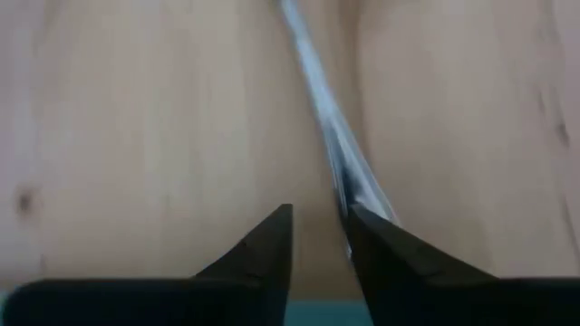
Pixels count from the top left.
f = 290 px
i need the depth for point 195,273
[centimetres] 11 centimetres
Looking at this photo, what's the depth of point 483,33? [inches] 5 inches
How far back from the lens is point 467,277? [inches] 2 inches
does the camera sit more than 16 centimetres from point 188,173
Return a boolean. false
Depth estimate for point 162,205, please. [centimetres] 11 centimetres
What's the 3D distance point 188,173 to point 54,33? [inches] 3 inches
